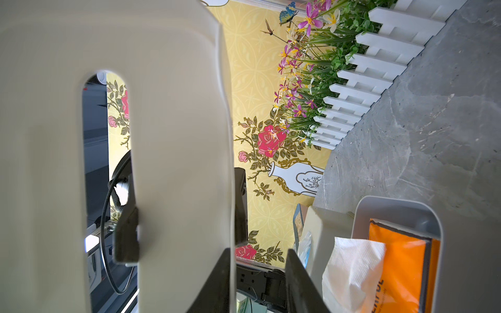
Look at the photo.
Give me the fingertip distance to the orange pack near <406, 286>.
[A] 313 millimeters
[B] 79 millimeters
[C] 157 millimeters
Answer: [C] 157 millimeters
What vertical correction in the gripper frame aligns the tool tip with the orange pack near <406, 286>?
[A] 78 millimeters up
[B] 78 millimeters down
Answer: [B] 78 millimeters down
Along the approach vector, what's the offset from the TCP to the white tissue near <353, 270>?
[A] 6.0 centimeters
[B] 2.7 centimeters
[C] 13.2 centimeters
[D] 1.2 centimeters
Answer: [A] 6.0 centimeters
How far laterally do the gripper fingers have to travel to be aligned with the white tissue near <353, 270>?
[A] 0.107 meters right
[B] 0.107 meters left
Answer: [A] 0.107 meters right
